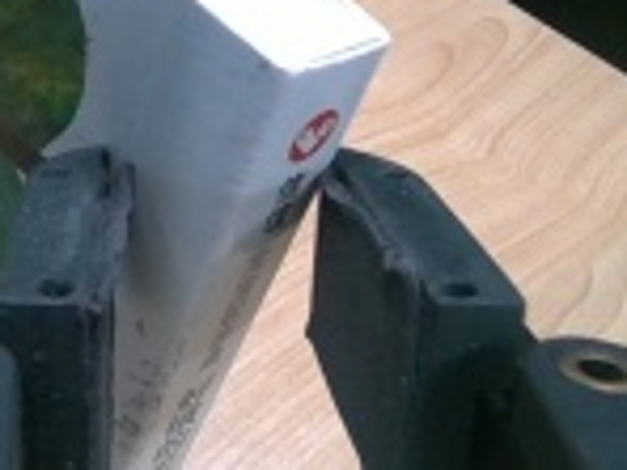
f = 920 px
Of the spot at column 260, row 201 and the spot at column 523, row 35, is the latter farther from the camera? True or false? True
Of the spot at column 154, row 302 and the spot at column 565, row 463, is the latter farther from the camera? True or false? False
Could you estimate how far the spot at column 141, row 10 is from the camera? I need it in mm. About 84 millimetres
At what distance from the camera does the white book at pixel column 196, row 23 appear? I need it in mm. About 80 millimetres
